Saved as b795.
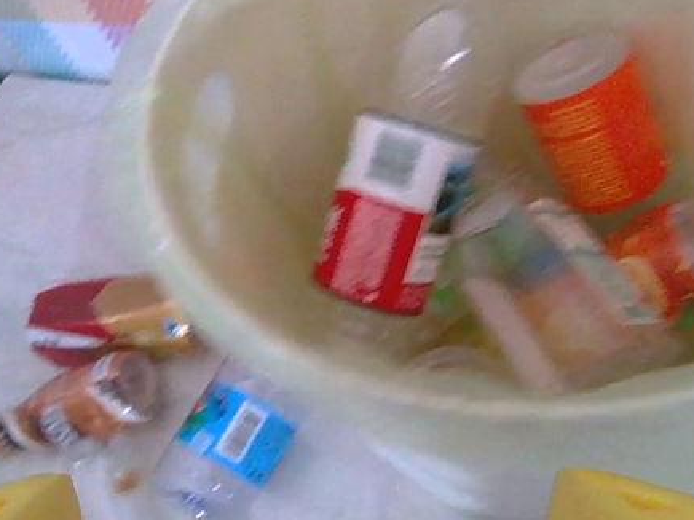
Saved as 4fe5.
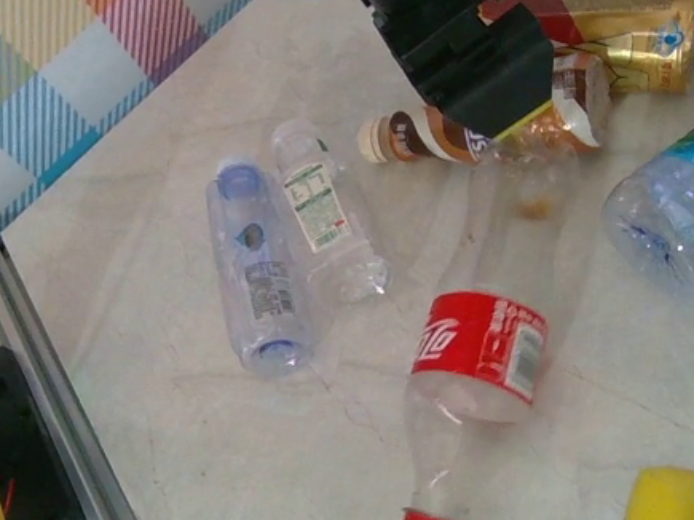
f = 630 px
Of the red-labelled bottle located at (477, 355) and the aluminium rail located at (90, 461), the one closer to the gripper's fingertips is the red-labelled bottle.
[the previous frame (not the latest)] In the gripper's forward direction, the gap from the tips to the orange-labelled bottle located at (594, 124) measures twenty-four centimetres.
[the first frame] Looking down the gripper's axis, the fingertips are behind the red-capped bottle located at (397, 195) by twenty-one centimetres.
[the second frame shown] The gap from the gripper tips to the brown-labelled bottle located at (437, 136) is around thirty-five centimetres.
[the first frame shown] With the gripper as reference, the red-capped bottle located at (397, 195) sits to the right.
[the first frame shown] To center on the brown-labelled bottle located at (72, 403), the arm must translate left.
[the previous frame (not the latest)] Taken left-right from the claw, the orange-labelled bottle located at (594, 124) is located fourteen centimetres right.
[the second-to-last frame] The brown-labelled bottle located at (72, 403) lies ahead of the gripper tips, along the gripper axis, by thirty-one centimetres.
